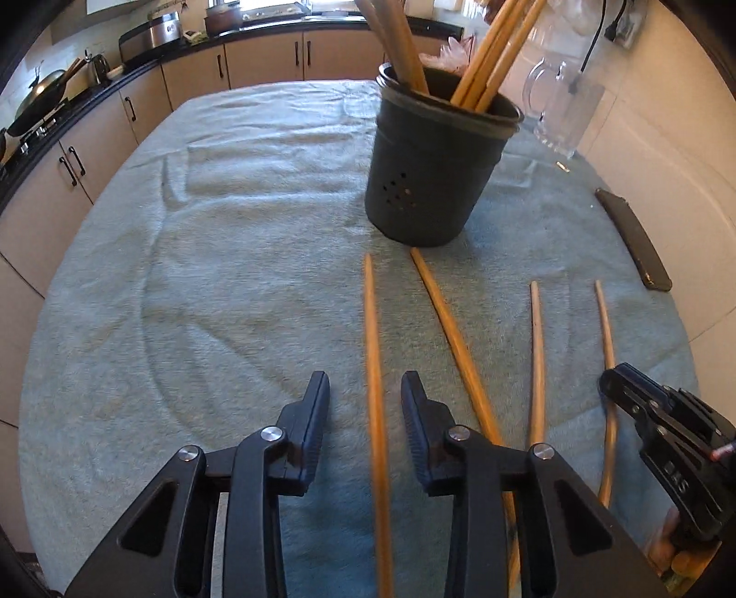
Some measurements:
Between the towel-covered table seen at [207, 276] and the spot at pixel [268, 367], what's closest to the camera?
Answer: The spot at pixel [268, 367]
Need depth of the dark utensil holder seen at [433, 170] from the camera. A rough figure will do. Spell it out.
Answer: Thirteen centimetres
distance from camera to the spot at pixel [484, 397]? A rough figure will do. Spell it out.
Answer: Thirteen centimetres
